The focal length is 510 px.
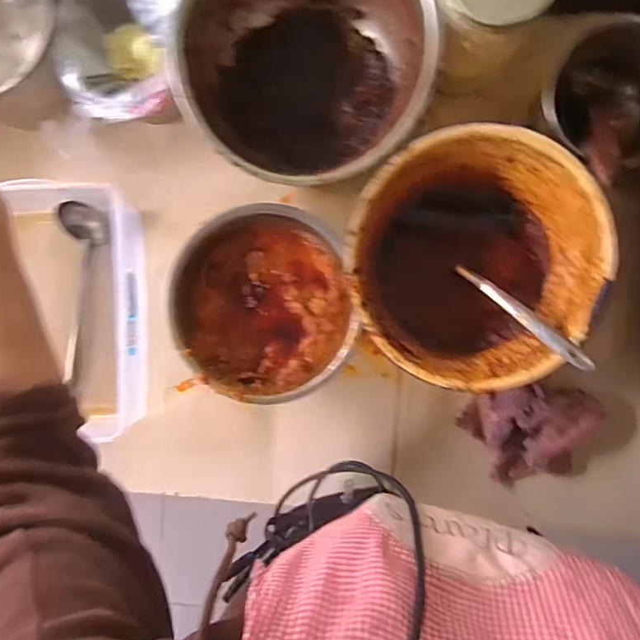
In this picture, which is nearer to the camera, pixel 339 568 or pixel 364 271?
pixel 339 568

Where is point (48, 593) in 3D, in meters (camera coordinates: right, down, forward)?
(-0.158, 0.159, 0.284)

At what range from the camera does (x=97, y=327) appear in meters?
0.641

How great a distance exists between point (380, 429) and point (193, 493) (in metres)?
0.249

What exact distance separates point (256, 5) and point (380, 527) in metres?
0.559

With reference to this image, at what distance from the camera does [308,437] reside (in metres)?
0.627

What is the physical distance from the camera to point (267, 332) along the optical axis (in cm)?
59.2

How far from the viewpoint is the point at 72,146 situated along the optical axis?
59.5cm

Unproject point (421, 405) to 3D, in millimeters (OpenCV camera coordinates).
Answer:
(122, 104, 608)

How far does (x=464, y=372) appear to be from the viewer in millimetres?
518

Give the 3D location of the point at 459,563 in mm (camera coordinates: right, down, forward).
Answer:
(93, 162, 331)

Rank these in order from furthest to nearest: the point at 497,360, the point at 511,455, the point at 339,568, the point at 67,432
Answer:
1. the point at 511,455
2. the point at 497,360
3. the point at 67,432
4. the point at 339,568

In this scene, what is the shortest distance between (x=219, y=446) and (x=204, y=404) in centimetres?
5.7

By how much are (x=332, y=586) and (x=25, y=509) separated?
208 mm

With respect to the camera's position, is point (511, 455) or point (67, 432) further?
point (511, 455)

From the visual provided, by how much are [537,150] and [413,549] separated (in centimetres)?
37.8

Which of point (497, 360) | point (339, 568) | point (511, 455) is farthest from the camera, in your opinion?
point (511, 455)

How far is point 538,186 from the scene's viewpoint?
1.763 feet

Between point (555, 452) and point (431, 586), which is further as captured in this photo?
point (555, 452)

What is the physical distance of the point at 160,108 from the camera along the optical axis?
1.726ft

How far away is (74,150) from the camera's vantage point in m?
0.597

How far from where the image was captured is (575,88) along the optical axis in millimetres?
556

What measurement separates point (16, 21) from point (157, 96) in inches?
9.05
